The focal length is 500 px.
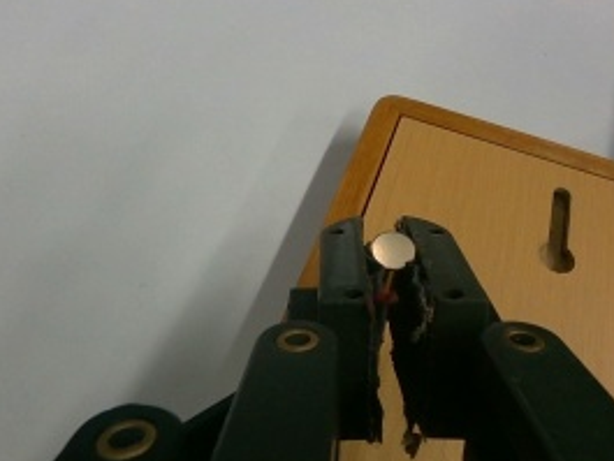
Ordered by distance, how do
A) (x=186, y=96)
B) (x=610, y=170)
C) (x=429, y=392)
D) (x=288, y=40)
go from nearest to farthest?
(x=429, y=392) < (x=610, y=170) < (x=186, y=96) < (x=288, y=40)

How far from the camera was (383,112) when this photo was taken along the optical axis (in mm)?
158

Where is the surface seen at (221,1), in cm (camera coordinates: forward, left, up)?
(19.4, 3.2, 8.6)

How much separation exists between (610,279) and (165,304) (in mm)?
114

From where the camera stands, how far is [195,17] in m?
0.186

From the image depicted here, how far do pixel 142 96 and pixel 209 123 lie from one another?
0.074ft

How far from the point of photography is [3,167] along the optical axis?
0.141 metres

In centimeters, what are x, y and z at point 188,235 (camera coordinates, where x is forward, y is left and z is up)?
(14.5, 3.3, -0.1)

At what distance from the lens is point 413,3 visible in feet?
0.739

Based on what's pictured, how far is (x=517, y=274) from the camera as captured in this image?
0.122 metres

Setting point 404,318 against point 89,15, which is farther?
point 89,15

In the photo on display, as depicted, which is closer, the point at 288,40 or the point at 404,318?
the point at 404,318

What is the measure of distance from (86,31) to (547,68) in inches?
7.59

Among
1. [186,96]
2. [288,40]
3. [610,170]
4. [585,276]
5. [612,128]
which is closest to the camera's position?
[585,276]

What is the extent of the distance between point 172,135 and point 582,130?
171 mm

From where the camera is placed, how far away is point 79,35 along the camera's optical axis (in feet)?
0.555

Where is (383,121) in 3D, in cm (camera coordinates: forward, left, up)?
(15.6, -2.4, 3.4)

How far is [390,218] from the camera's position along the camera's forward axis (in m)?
0.132

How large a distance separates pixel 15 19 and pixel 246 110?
77 mm

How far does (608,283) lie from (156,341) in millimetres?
114

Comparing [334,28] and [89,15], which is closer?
[89,15]

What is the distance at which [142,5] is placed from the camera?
0.599 ft

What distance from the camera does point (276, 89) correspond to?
7.07 inches
